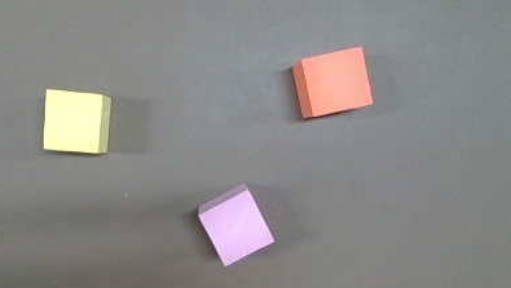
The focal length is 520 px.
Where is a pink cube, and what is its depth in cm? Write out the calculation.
Location: (232, 220)
Opposite edges: (220, 196), (249, 253)
Apparent size = sqrt((249 - 220)**2 + (253 - 196)**2) = 64 px
Real size ~ 6.7 cm
Depth = focal length * real size / apparent size = 520 * 6.7 / 64 = 54.4 cm
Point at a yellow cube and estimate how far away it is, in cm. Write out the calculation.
Location: (76, 121)
Opposite edges: (44, 119), (107, 124)
Apparent size = sqrt((107 - 44)**2 + (124 - 119)**2) = 63 px
Real size ~ 6.5 cm
Depth = focal length * real size / apparent size = 520 * 6.5 / 63 = 53.7 cm
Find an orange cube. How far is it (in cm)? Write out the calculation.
Location: (333, 84)
Opposite edges: (298, 90), (367, 75)
Apparent size = sqrt((367 - 298)**2 + (90 - 75)**2) = 71 px
Real size ~ 6.9 cm
Depth = focal length * real size / apparent size = 520 * 6.9 / 71 = 50.5 cm
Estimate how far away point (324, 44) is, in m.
0.568
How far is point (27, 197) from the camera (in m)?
0.604
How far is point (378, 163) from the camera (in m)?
0.581
